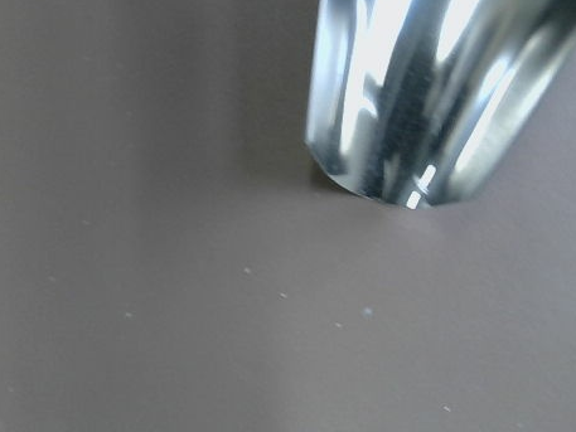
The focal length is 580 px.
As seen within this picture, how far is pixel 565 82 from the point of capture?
241 millimetres

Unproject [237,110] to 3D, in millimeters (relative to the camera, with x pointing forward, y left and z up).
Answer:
(248, 21, 45)

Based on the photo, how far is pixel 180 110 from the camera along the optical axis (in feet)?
0.818

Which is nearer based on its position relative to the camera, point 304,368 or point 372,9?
point 372,9

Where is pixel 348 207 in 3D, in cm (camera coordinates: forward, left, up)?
(24.7, -2.6, 0.4)

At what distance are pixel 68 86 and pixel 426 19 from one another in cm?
15.0

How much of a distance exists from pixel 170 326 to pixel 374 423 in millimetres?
97

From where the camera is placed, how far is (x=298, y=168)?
0.811 ft

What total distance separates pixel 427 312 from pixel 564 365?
2.43 inches

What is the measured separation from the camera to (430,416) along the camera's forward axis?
9.73 inches

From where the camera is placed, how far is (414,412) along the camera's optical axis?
0.812 feet

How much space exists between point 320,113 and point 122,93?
89mm

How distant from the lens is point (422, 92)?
22.2cm

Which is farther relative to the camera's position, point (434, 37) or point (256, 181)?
point (256, 181)

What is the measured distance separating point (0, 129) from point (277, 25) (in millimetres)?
127

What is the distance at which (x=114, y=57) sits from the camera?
0.250 meters

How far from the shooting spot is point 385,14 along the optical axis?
0.217m

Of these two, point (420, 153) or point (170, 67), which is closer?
point (420, 153)

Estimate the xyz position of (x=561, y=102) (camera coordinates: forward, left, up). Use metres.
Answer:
(0.241, -0.114, 0.047)

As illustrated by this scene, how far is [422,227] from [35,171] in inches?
6.58

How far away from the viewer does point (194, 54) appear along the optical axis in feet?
0.815
